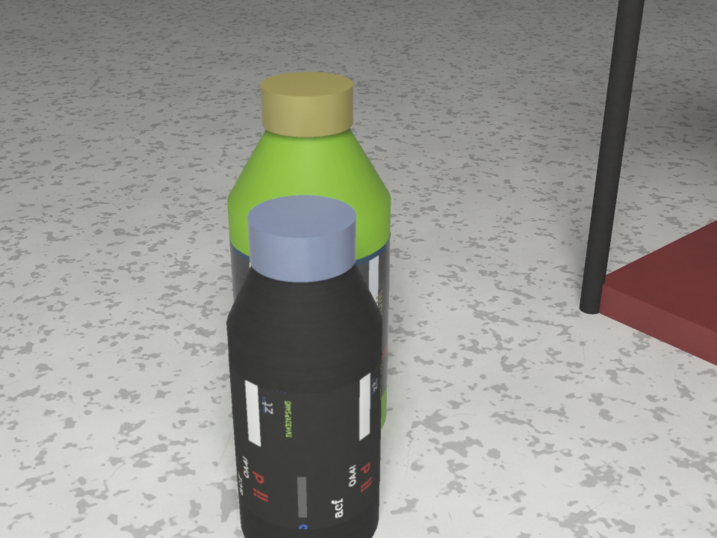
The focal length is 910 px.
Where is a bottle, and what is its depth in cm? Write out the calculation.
Pixel: (305, 376)
Opposite edges: (229, 366), (381, 366)
Apparent size = 381 − 229 = 152 px
Actual size ≈ 4.4 cm
Distance = focal length × actual size / apparent size = 910 × 4.4 / 152 = 26.3 cm
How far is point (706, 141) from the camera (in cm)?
64.3
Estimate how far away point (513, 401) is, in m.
0.357
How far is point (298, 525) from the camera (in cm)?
27.1
